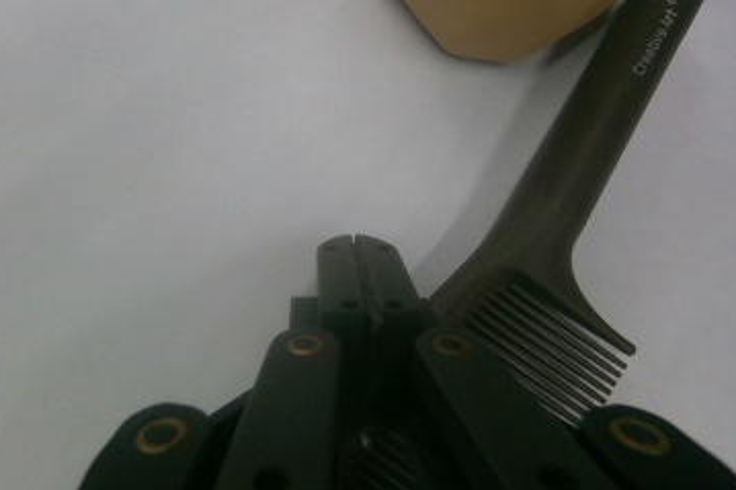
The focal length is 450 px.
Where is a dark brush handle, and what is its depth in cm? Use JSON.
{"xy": [558, 189], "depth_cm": 11.3}
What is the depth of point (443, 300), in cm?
9.2
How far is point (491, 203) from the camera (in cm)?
12.4
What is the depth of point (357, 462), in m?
0.082
